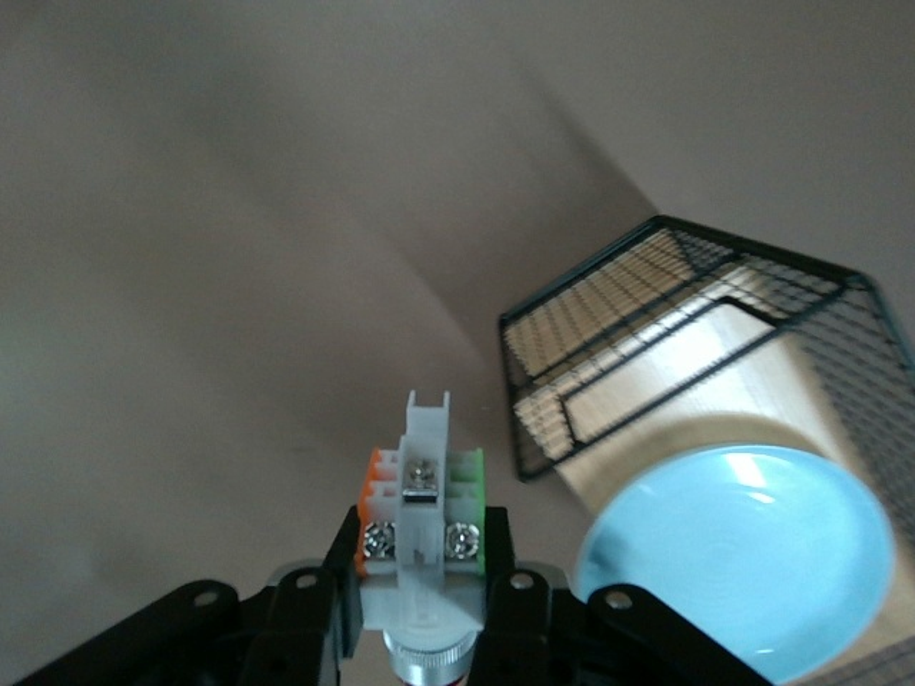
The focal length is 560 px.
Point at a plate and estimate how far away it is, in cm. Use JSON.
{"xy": [761, 542], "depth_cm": 34.5}
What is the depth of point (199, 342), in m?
0.489
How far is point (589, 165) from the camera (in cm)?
42.9
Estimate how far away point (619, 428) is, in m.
0.231
